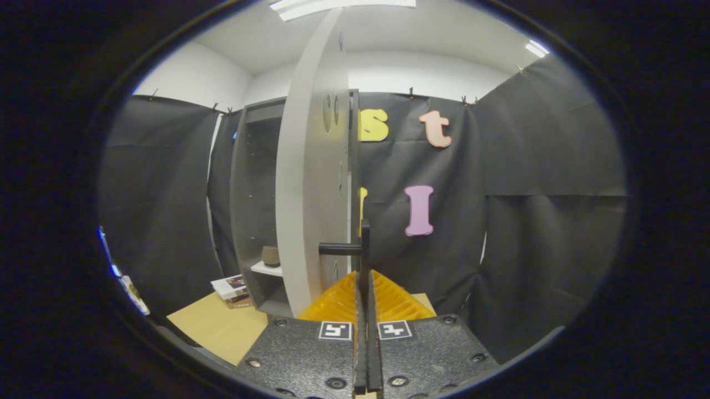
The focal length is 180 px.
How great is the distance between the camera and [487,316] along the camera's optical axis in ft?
2.270

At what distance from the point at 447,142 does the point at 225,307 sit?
5.202 feet

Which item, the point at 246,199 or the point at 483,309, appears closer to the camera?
the point at 246,199

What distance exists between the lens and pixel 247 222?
517 millimetres

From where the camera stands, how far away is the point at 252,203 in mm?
546

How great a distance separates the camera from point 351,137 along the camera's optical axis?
432mm

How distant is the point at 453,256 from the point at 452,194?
42.6 cm

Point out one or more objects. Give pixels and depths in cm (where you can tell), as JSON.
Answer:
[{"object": "shoe cabinet", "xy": [253, 211], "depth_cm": 55.1}, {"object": "tan floor mat", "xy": [216, 327]}, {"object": "booth wall", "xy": [533, 222]}, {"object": "cabinet door", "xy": [310, 182]}]

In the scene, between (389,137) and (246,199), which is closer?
(246,199)

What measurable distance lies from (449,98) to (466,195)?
31.04 inches

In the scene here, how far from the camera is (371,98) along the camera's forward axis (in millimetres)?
969

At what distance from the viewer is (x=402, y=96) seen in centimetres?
96.1

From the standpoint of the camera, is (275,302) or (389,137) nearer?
(275,302)

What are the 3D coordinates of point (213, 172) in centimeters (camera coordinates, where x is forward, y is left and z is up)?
(94.9, 102.8, 27.9)

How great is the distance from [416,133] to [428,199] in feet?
1.490

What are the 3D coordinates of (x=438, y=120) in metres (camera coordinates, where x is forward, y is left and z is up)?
(0.943, -0.489, 0.618)

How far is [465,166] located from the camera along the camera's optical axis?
946 mm

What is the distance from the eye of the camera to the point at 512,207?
0.695 m
